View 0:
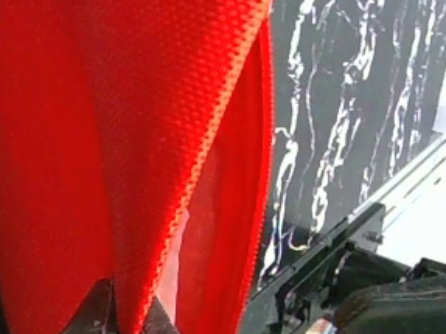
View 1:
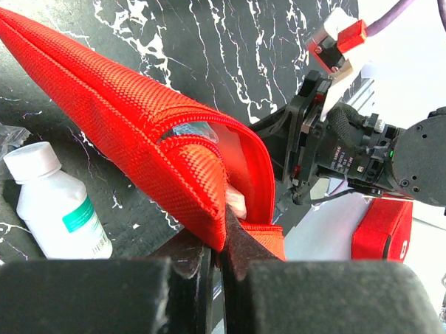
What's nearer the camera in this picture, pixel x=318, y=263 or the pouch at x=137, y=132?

pixel x=318, y=263

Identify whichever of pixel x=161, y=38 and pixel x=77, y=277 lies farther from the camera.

pixel x=161, y=38

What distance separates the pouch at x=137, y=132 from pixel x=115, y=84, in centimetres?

approx. 2.5 cm

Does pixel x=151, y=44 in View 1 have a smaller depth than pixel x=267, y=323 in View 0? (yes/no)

yes

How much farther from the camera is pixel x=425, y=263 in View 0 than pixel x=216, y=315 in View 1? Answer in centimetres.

12.1 cm

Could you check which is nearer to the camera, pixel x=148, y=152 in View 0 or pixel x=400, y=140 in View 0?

pixel x=148, y=152 in View 0

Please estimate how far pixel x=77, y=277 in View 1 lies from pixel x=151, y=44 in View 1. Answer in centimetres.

approx. 27.2 cm

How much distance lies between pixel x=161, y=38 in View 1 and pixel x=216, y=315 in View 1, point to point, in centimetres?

approx. 36.3 cm

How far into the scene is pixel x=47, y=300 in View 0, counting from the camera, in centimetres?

approx. 15.7 cm

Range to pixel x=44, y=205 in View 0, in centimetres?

approx. 14.6 cm

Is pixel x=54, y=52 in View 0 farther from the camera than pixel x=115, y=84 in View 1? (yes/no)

yes

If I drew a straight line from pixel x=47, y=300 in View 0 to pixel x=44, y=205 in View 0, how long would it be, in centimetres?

approx. 2.9 cm

